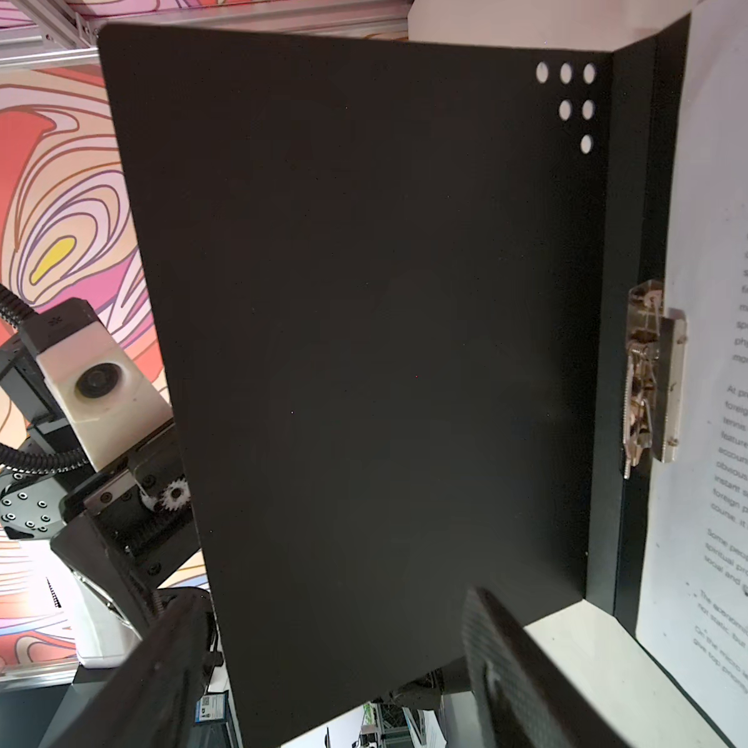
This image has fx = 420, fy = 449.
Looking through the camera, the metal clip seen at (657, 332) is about 21 centimetres away.
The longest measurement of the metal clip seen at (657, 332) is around 8 centimetres.
